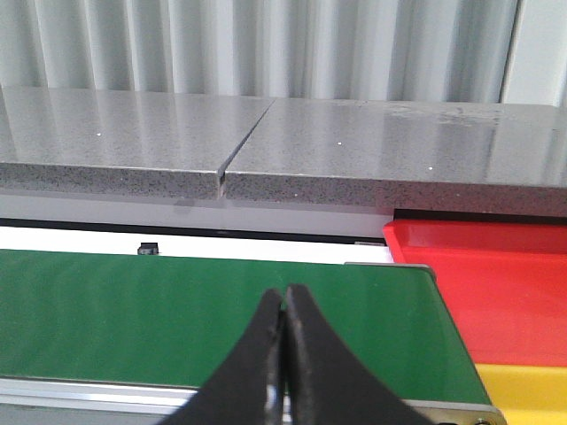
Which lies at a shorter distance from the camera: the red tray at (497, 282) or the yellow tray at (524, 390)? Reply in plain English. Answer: Checking the red tray at (497, 282) against the yellow tray at (524, 390), the one with less depth is the yellow tray.
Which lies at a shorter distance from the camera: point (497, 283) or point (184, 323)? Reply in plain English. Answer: Checking point (497, 283) against point (184, 323), the one with less depth is point (184, 323).
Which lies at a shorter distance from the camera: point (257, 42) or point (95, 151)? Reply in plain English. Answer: Checking point (257, 42) against point (95, 151), the one with less depth is point (95, 151).
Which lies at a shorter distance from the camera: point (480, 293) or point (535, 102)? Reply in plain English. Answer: Checking point (480, 293) against point (535, 102), the one with less depth is point (480, 293).
